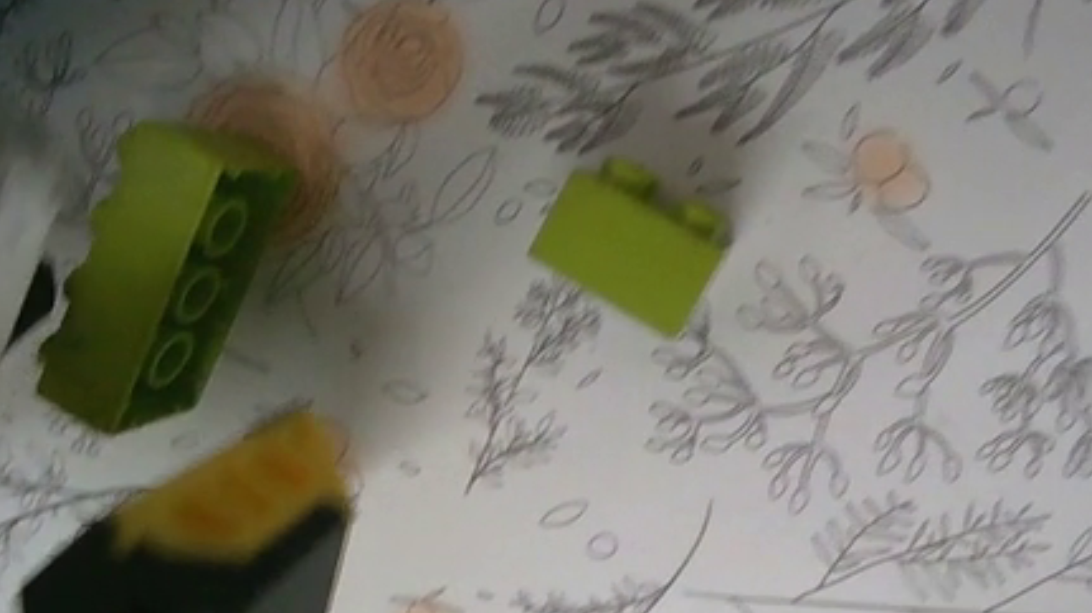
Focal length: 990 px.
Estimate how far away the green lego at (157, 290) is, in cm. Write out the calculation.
True span: about 6.5 cm
Edges: (104, 431), (217, 136)
Span in the image = sqrt((217 - 104)^2 + (431 - 136)^2) = 316 px
Depth = focal length * true span / span in the image = 990 * 6.5 / 316 = 20.4 cm
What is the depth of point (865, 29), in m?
0.198
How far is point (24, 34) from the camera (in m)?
0.226
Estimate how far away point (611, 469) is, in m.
0.220
